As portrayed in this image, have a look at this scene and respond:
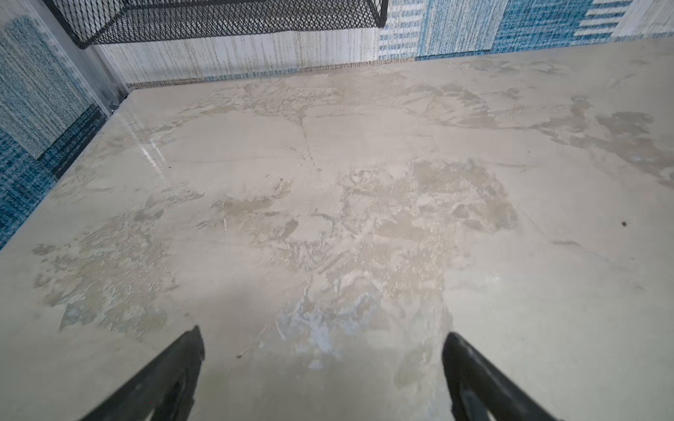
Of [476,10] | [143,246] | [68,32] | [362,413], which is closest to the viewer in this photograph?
[362,413]

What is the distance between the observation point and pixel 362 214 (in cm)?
20.8

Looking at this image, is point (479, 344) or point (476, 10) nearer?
point (479, 344)

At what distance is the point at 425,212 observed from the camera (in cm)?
20.9

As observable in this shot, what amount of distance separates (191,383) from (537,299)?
0.196 m

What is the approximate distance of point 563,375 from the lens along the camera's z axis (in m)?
0.142

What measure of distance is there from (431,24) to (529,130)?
23.8cm

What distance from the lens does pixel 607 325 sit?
0.158m

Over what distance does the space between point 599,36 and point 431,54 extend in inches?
11.56

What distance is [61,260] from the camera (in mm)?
182

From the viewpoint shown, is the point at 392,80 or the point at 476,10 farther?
the point at 476,10

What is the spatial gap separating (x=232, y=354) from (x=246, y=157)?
0.175 m

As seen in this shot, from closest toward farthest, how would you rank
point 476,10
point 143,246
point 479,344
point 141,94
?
point 479,344
point 143,246
point 141,94
point 476,10

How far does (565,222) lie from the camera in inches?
7.96

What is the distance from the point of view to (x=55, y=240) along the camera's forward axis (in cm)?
19.3

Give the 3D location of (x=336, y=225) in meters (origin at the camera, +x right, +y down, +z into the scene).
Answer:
(-0.002, 0.011, 0.202)

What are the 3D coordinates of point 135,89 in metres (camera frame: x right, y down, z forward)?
(-0.330, -0.185, 0.378)

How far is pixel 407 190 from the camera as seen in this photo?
224 millimetres

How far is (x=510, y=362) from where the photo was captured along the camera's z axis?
0.476 ft

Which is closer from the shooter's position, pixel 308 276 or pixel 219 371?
pixel 219 371

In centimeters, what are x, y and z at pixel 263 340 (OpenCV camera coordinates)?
(-4.6, 7.4, 15.0)

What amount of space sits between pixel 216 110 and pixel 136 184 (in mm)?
134

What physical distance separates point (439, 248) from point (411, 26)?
364 mm
